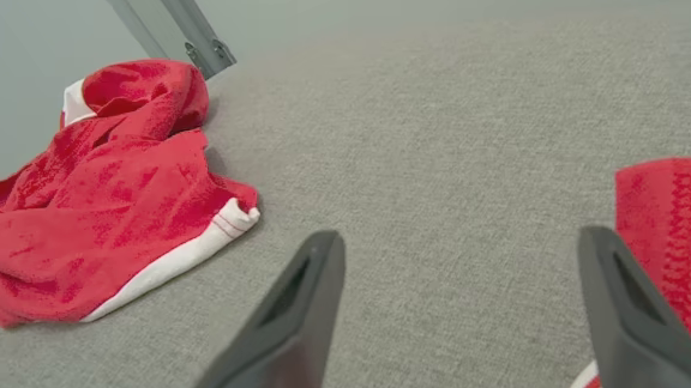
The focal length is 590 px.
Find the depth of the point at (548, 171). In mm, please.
approx. 253 millimeters

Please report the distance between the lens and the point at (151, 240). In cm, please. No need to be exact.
approx. 36 centimeters

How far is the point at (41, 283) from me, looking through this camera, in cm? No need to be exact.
approx. 36 centimeters

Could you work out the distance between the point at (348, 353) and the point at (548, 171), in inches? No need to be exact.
approx. 5 inches

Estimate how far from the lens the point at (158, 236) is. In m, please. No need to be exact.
approx. 0.36 meters

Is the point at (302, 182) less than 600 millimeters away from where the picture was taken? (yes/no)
yes

